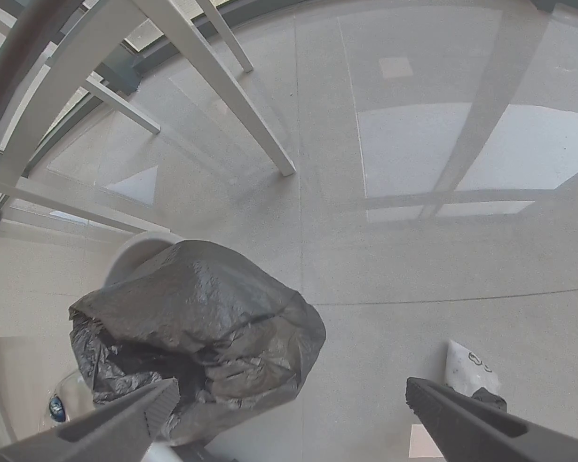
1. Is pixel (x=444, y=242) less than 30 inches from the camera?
yes
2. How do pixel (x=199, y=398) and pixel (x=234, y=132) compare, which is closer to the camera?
pixel (x=199, y=398)
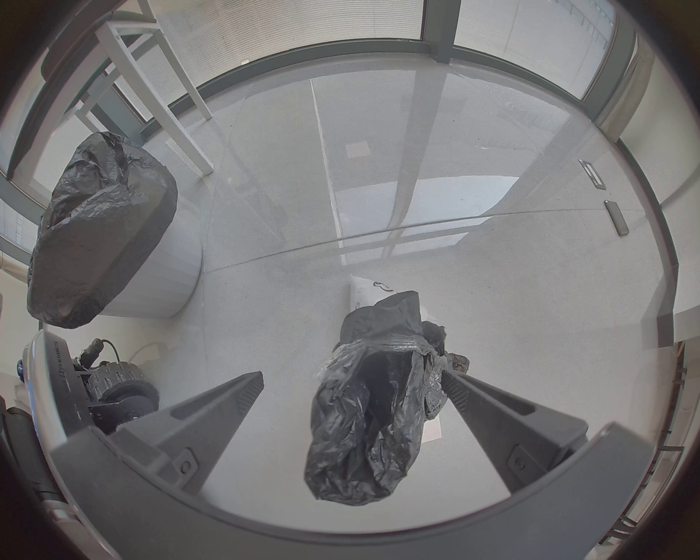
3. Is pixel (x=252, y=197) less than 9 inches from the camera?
no
